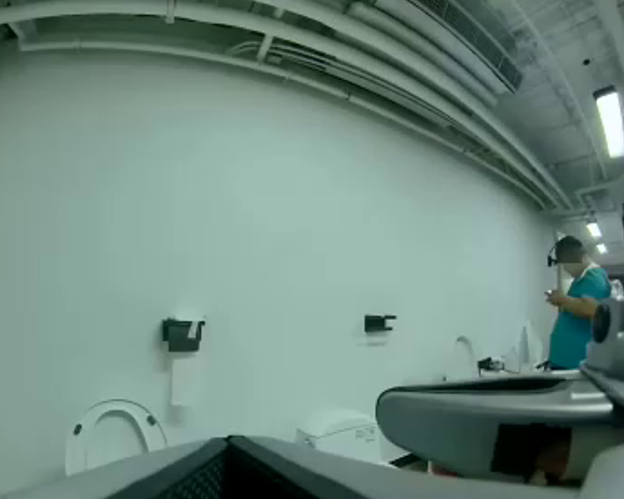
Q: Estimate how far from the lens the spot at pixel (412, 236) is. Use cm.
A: roughly 194.6 cm
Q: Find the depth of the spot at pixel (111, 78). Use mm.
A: roughly 1100 mm
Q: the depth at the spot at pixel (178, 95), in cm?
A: roughly 127.0 cm
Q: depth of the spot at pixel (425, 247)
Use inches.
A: roughly 78.9 in
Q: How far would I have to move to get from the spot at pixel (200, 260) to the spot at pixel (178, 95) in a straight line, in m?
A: roughly 0.894 m
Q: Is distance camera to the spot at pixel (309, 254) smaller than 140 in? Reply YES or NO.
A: YES
